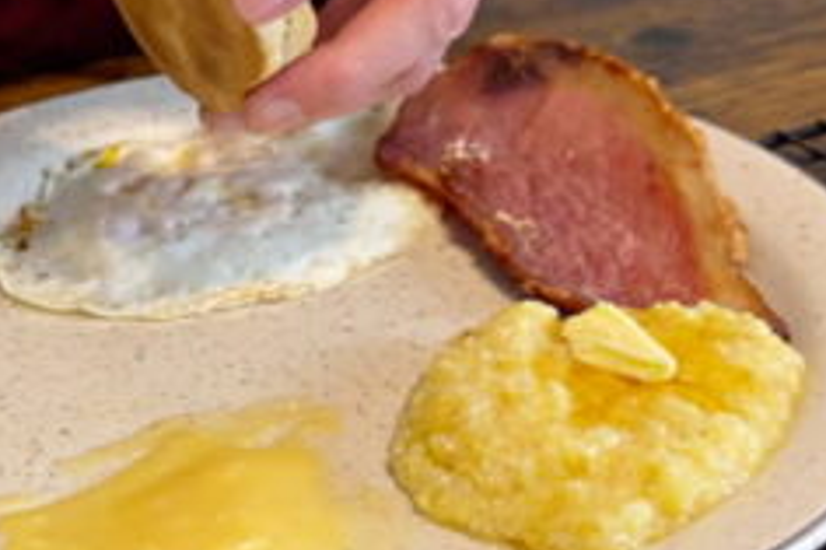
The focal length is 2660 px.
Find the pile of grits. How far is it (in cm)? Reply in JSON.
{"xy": [593, 425], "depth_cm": 51.5}
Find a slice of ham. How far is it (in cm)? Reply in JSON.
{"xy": [575, 176], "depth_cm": 61.3}
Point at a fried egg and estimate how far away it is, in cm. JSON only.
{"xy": [204, 222], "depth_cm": 62.2}
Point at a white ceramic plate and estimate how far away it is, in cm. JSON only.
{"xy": [19, 397], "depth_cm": 57.3}
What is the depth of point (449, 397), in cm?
53.4
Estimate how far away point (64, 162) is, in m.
0.658
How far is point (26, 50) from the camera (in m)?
0.737
